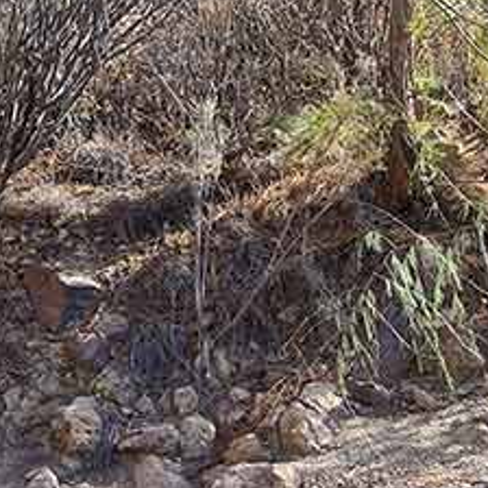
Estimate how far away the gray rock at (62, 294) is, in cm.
340.4
